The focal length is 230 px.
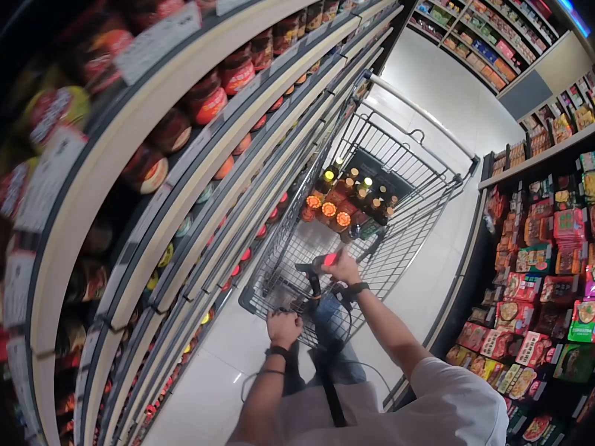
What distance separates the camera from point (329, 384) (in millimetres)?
450

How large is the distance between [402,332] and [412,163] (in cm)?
55.6

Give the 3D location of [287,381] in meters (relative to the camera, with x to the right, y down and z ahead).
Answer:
(-0.038, 0.641, 0.766)

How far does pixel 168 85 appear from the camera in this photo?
14.4 cm

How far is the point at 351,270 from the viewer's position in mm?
632

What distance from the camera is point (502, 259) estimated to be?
3.918 ft

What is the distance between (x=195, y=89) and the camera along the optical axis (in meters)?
0.24

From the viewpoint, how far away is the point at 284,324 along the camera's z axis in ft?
1.97

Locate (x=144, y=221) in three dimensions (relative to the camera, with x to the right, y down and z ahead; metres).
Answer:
(-0.213, -0.001, 0.269)

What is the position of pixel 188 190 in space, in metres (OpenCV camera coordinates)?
(-0.156, -0.047, 0.300)

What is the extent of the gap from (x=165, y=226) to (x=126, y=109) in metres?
0.20

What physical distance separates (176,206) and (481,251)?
6.973ft

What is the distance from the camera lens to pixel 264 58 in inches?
12.21

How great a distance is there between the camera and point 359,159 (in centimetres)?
82.2

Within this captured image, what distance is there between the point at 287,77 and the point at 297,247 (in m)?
0.72

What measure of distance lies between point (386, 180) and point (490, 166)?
1.91 meters

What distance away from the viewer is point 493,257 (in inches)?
56.50
